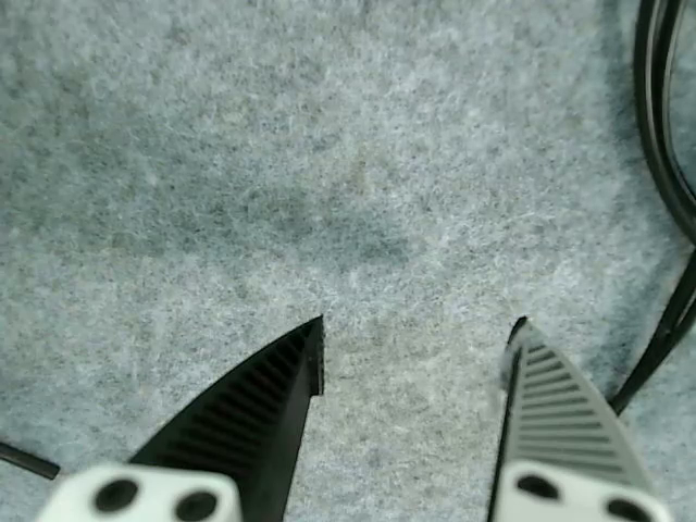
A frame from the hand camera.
In camera coordinates, the surface at (436, 455) has a depth of 18.3 cm.
In camera coordinates, the surface at (632, 207) has a depth of 13.4 cm.
In camera coordinates, the surface at (509, 190) has a depth of 13.2 cm.
In camera coordinates, the surface at (481, 392) has a depth of 16.7 cm.
